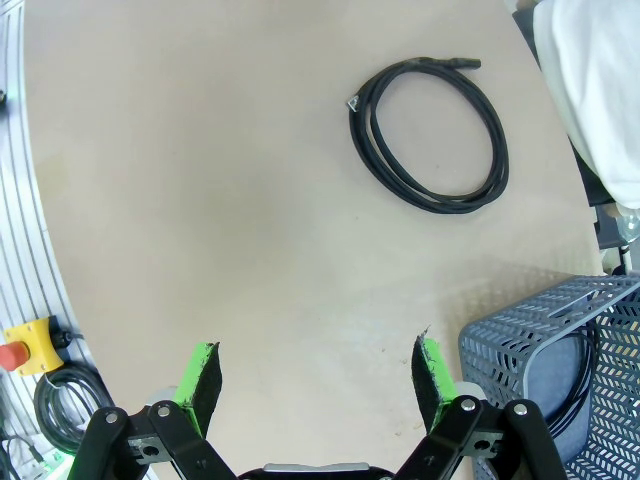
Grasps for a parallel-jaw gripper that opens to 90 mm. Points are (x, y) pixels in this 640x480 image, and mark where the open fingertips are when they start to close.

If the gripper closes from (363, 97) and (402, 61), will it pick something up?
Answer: No

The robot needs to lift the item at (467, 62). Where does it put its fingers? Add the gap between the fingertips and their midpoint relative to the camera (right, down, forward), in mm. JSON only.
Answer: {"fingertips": [[381, 62], [402, 90]], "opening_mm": 36, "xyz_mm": [72, -172, 331]}

